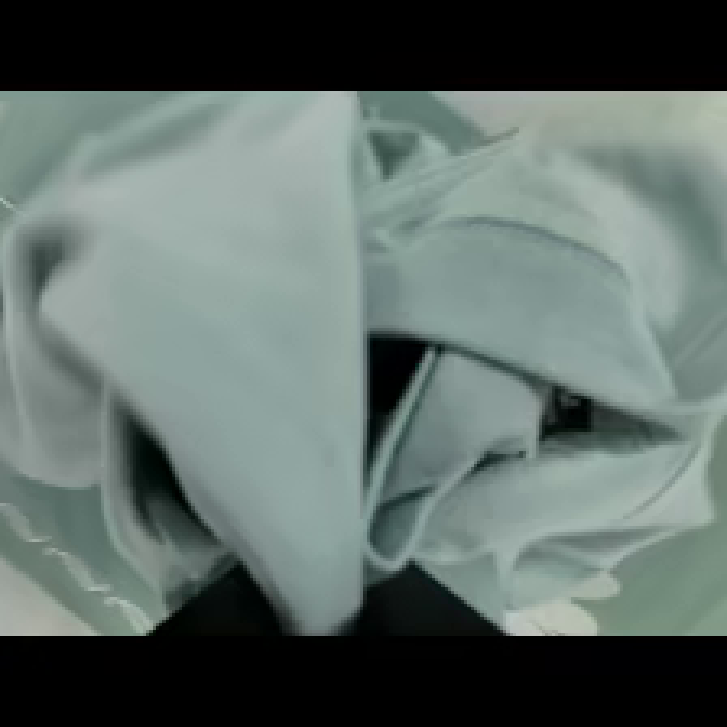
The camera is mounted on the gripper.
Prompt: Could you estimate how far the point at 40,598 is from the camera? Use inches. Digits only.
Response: 13.6

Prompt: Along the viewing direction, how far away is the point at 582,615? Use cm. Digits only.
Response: 29.4

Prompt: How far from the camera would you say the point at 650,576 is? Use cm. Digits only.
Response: 28.4

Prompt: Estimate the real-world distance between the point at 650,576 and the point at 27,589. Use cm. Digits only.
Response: 26.8

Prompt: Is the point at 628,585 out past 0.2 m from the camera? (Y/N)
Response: Y.

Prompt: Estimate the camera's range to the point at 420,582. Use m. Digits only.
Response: 0.156

